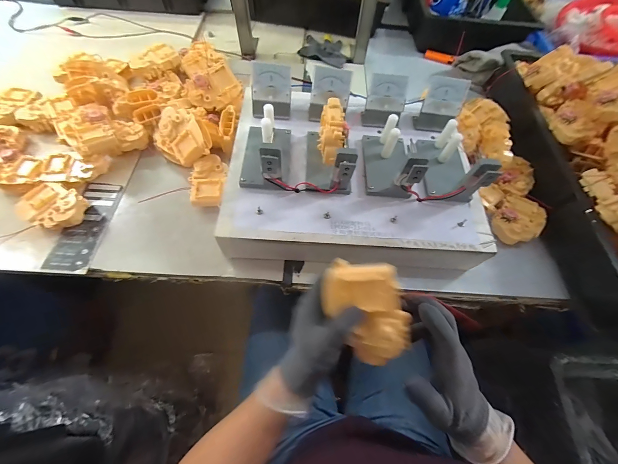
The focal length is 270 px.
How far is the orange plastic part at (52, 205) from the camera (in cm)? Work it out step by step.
Endpoints: (15, 205), (89, 205)
Physical span ≈ 11.9 cm
Span in the image = 89 − 15 = 74 px
Depth = focal length × physical span / span in the image = 270 × 11.9 / 74 = 43.4 cm
